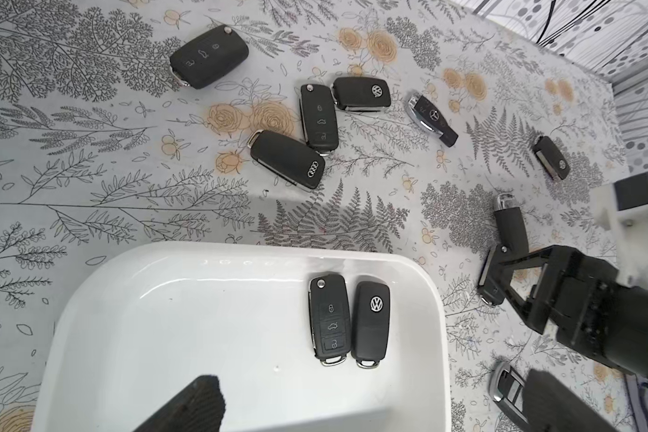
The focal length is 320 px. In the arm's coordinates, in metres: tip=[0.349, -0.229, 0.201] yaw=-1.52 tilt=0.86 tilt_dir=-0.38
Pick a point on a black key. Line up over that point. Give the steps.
Black key: pixel (316, 99)
Spot straight below the gripper: (267, 338)
Error right in the picture ≈ 0.028 m
Error up in the picture ≈ 0.208 m
Picture right, in the arm's axes = (cos(yaw), sin(yaw)) = (cos(-1.52), sin(-1.52)) = (0.051, -0.999)
Picture up, in the arm's axes = (-sin(yaw), cos(yaw)) = (0.999, 0.051)
Move = error right × picture right + error up × picture up = 0.028 × (0.051, -0.999) + 0.208 × (0.999, 0.051) = (0.209, -0.017) m
Target = tip + move = (0.349, -0.229) + (0.209, -0.017) = (0.558, -0.246) m
Length of the move = √(0.209² + (-0.017)²) = 0.210 m
Already lined up (within 0.02 m)? 0.210 ≥ 0.02, so no
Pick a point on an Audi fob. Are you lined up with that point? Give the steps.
Audi fob: pixel (282, 154)
Spot straight below the gripper: (267, 338)
Error right in the picture ≈ -0.002 m
Error up in the picture ≈ 0.146 m
Picture right, in the arm's axes = (cos(yaw), sin(yaw)) = (cos(-1.52), sin(-1.52)) = (0.051, -0.999)
Picture up, in the arm's axes = (-sin(yaw), cos(yaw)) = (0.999, 0.051)
Move = error right × picture right + error up × picture up = -0.002 × (0.051, -0.999) + 0.146 × (0.999, 0.051) = (0.146, 0.009) m
Target = tip + move = (0.349, -0.229) + (0.146, 0.009) = (0.495, -0.220) m
Length of the move = √(0.146² + 0.009²) = 0.146 m
Lined up (within 0.02 m)? 0.146 ≥ 0.02, so no
